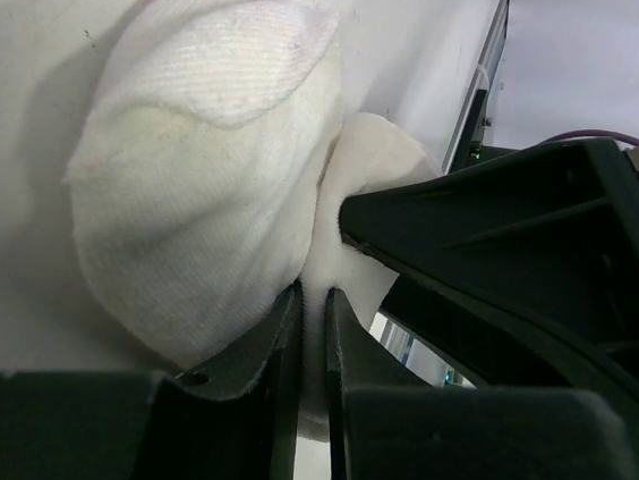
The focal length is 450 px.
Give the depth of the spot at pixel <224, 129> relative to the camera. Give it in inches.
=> 3.9 inches.
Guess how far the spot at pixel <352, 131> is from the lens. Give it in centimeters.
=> 16.0 centimeters.
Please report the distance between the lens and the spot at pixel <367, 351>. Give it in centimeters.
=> 9.0 centimeters.
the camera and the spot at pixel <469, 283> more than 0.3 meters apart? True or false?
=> False.
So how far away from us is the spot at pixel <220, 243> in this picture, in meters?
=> 0.109 meters.
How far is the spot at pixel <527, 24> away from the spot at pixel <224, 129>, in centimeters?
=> 62.9 centimeters.
